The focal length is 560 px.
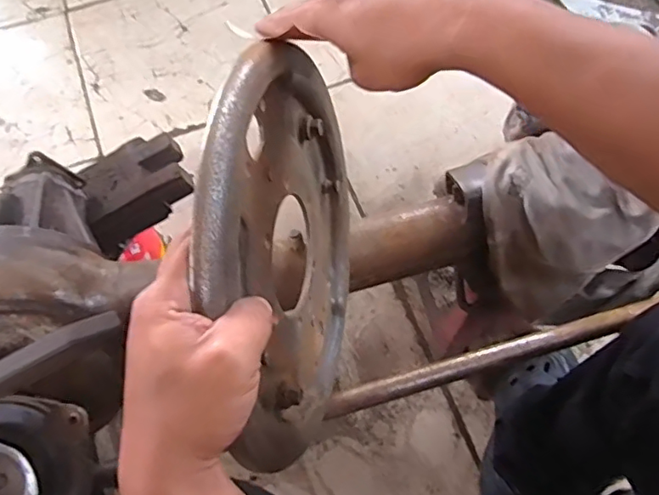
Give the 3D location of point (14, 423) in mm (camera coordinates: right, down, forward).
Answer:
(-248, 138, 442)

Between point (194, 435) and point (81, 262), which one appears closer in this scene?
point (194, 435)

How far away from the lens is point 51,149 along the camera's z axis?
103.8cm

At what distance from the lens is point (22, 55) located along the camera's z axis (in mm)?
1108

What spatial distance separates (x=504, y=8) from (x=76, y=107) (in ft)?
3.21

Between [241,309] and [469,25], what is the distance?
195mm

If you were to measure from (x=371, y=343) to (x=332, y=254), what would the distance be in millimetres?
364

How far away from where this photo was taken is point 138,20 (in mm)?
1155

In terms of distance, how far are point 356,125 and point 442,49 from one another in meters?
0.73

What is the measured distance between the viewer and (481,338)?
838 millimetres

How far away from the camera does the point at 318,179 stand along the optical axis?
502 millimetres

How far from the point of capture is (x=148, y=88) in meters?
1.08

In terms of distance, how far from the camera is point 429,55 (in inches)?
12.69

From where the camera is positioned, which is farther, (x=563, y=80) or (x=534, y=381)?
(x=534, y=381)

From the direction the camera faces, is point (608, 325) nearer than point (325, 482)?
Yes

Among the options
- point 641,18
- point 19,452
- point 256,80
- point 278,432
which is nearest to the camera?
point 256,80

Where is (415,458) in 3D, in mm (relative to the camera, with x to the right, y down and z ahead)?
(122, 296, 789)

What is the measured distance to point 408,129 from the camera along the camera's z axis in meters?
1.03

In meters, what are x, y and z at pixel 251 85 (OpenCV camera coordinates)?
(-0.045, -0.094, 0.324)

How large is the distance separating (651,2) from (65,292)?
1214 mm

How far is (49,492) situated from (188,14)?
99.5 cm

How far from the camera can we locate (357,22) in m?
0.33

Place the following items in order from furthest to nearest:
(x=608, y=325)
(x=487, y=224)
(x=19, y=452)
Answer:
1. (x=487, y=224)
2. (x=608, y=325)
3. (x=19, y=452)
